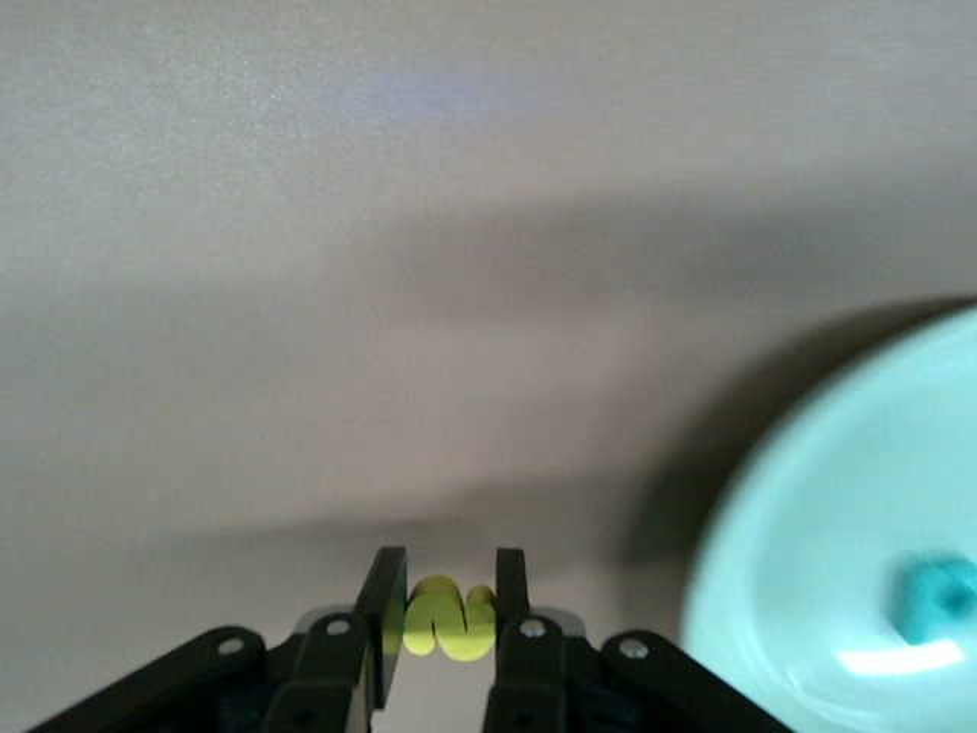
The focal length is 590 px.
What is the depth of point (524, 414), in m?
0.177
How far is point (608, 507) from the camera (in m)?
0.186
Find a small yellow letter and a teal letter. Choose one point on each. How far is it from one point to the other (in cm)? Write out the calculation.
Small yellow letter: pixel (446, 622), depth: about 14.2 cm
Teal letter: pixel (927, 596), depth: about 19.1 cm
Gap in the image plane: about 15.4 cm
Depth gap = 19.1 - 14.2 = 4.9 cm
Total distance = sqrt(gap in the image plane^2 + depth gap^2) = sqrt(15.4^2 + 4.9^2) = 16.2 cm
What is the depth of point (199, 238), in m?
0.160
